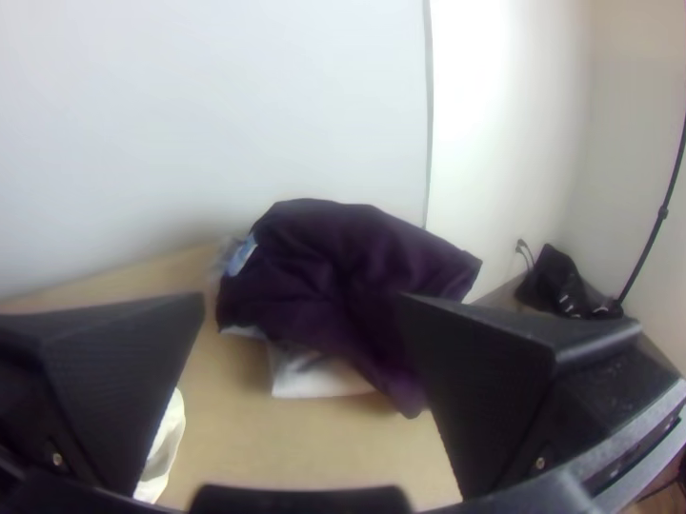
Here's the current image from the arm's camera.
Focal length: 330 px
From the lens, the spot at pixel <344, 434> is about 28.1 cm away.
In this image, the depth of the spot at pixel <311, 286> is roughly 30.9 cm.
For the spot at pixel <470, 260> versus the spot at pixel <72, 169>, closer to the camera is the spot at pixel <470, 260>.
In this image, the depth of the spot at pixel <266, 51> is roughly 49.2 cm.
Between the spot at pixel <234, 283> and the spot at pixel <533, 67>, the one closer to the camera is the spot at pixel <234, 283>.
